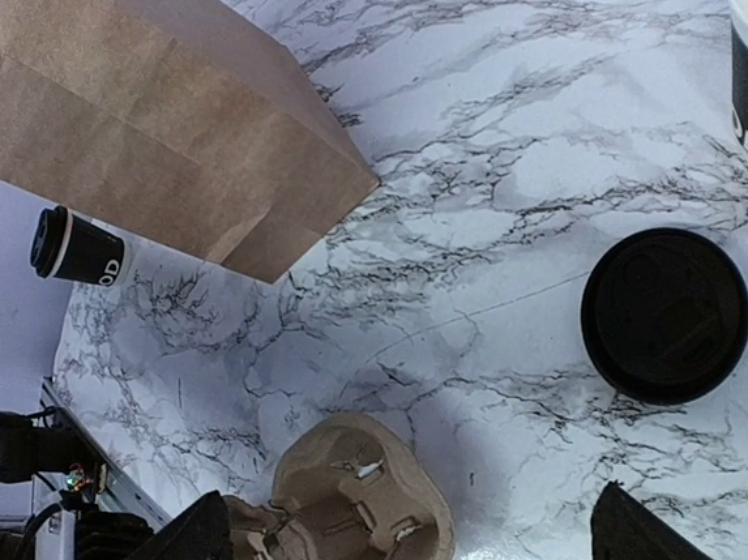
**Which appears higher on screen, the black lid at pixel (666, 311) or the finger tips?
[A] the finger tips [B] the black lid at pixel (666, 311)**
B

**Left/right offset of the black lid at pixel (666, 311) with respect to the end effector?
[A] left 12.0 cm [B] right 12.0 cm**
B

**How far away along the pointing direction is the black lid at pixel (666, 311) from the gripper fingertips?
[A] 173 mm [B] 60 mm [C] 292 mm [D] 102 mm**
D

